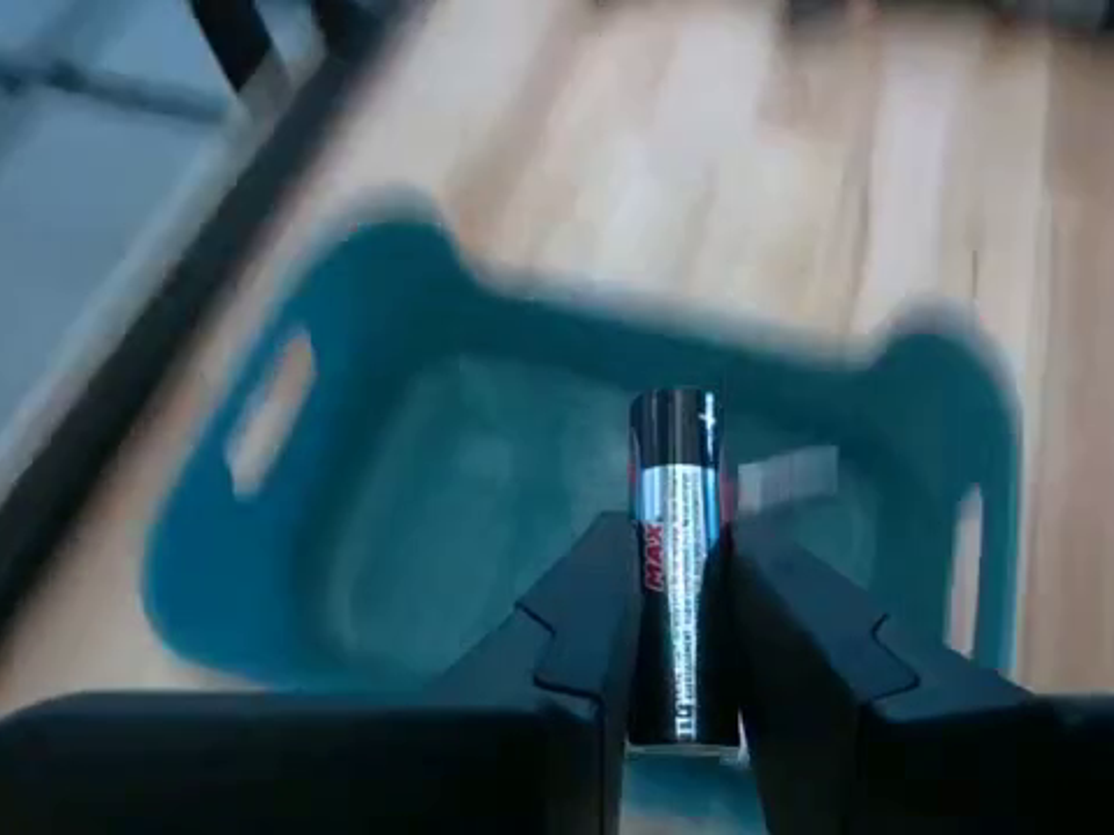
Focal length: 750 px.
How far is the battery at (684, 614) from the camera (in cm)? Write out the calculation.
Physical size ≈ 4.6 cm
Endpoints: (684, 388), (684, 752)
Size in the image = 752 - 388 = 364 px
Distance from the camera = focal length * physical size / size in the image = 750 * 4.6 / 364 = 9.5 cm
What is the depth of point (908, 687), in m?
0.060
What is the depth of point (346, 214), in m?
0.329
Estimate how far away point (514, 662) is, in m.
0.065
